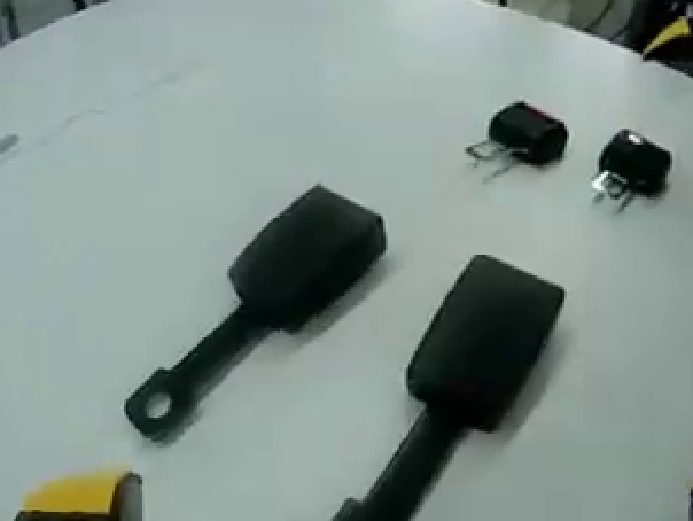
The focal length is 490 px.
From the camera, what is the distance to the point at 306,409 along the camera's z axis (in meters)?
0.205

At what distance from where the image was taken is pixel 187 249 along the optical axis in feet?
0.900

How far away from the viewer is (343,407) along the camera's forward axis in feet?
0.674

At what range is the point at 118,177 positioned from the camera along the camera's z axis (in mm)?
325

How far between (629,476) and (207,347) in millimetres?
201

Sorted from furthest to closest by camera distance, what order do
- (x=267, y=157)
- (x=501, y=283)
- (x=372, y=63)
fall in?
(x=372, y=63) > (x=267, y=157) > (x=501, y=283)

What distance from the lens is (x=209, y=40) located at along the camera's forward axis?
0.540 meters

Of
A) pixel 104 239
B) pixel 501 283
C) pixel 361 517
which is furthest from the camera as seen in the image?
pixel 104 239

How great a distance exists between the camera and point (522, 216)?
29.5cm

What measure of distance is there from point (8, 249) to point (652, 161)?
0.468 m

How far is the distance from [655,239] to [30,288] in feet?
1.309

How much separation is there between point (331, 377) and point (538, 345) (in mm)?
93

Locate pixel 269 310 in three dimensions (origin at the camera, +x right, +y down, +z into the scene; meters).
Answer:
(-0.036, 0.023, 0.224)

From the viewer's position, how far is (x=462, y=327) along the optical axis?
204mm

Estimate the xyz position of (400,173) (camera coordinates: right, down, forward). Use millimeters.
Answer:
(36, -60, 328)

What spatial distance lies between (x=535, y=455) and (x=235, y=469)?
12.6 cm

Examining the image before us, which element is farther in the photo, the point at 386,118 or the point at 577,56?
the point at 577,56

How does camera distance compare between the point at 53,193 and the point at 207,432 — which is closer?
the point at 207,432

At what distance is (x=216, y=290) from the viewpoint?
0.255m

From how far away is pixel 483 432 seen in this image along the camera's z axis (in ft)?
0.635

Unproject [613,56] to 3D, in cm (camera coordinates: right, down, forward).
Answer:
(34.5, -27.2, 53.0)

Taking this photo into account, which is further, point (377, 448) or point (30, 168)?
point (30, 168)

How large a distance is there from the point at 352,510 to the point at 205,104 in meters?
0.355
